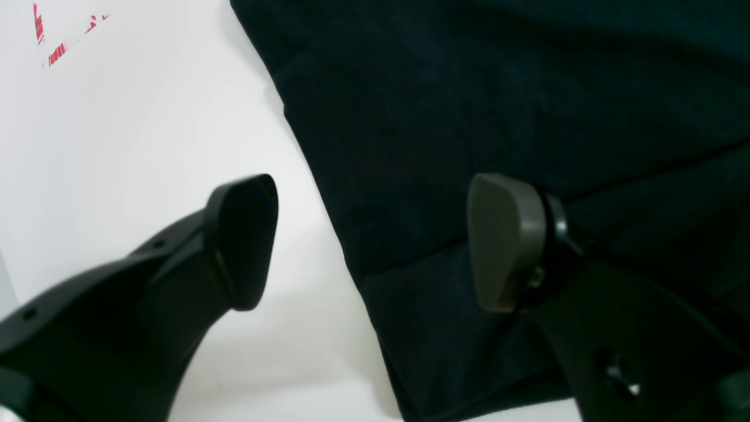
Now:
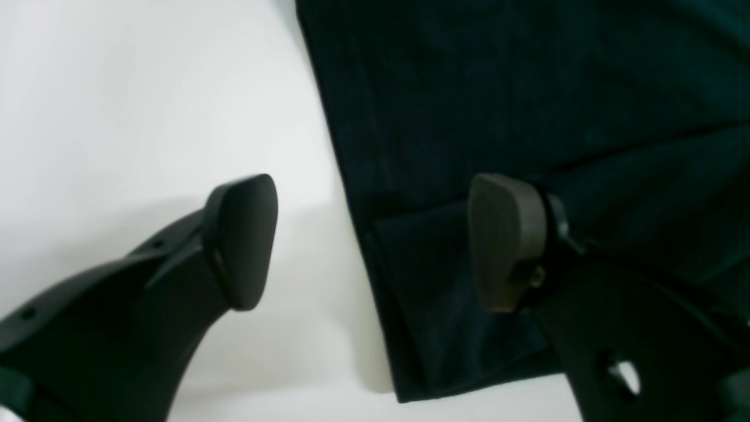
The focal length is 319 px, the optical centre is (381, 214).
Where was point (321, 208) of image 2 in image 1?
[337, 272]
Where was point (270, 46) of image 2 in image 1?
[278, 148]
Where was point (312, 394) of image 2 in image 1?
out of view
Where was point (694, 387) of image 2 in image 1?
on the gripper
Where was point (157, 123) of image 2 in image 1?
hidden
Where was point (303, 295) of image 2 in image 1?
[334, 343]
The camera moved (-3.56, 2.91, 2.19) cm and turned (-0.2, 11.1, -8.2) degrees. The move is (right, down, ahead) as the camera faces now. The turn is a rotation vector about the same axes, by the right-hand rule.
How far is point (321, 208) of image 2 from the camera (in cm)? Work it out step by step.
Match in image 1: (337, 272)
Lens distortion: small
With the camera's turn undone = (337, 272) rotated by (0.2, -11.1, 8.2) degrees = (263, 262)
Disparity in x = 263 - 321 = -58 px
Pixels from centre = 263 - 381 = -118 px
Depth = (focal length × move right - pixels from centre × move ahead) / disparity = (319 × (-3.56) - (-118) × 2.19) / (-58) = (-1135.64 - (-258.42)) / (-58) = -877.22 / (-58) = 15.1 cm
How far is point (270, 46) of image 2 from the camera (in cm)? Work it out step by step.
Match in image 1: (278, 148)
Lens distortion: small
With the camera's turn undone = (278, 148) rotated by (0.2, -11.1, 8.2) degrees = (216, 121)
Disparity in y = 121 - 46 = 75 px
Pixels from centre = 121 - 214 = -93 px
Depth = (focal length × move down - pixels from centre × move ahead) / disparity = (319 × 2.91 - (-93) × 2.19) / 75 = (928.29 - (-203.67)) / 75 = 1131.96 / 75 = 15.1 cm
